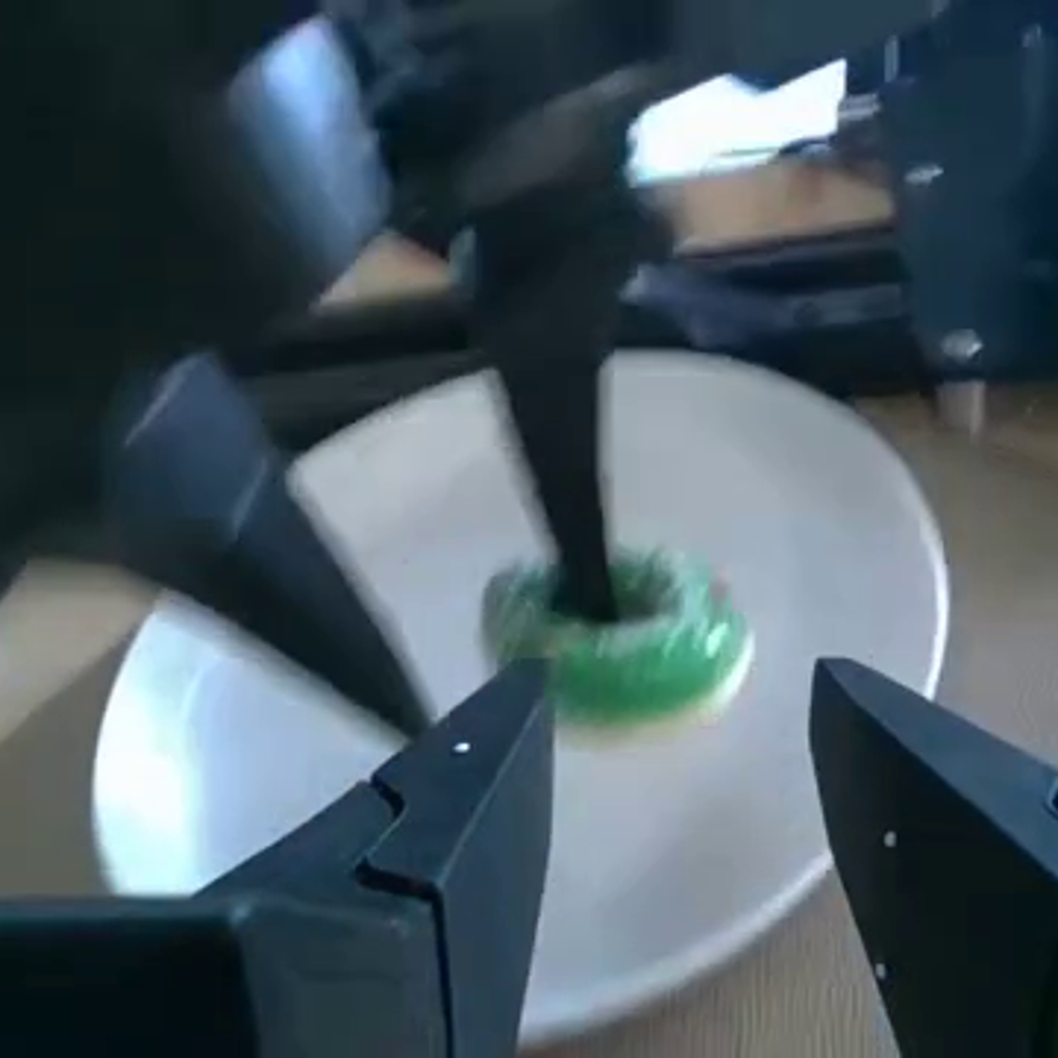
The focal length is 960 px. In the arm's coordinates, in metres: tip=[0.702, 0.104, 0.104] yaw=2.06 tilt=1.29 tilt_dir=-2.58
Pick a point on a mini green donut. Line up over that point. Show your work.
Mini green donut: pixel (650, 653)
Where the gripper would land: (804, 1048)
Error right in the picture ≈ -0.011 m
Error up in the picture ≈ 0.033 m
Picture right, in the arm's axes = (cos(yaw), sin(yaw)) = (cos(2.06), sin(2.06)) = (-0.470, 0.883)
Picture up, in the arm's axes = (-sin(yaw), cos(yaw)) = (-0.883, -0.470)
Move = error right * picture right + error up * picture up = -0.011 * (-0.470, 0.883) + 0.033 * (-0.883, -0.470) = (-0.024, -0.025) m
New position = tip + move = (0.702, 0.104) + (-0.024, -0.025) = (0.678, 0.079) m
Distance to move = sqrt((-0.024)^2 + (-0.025)^2) = 0.035 m
Already lined up (within 0.02 m)? 0.035 >= 0.02, so no
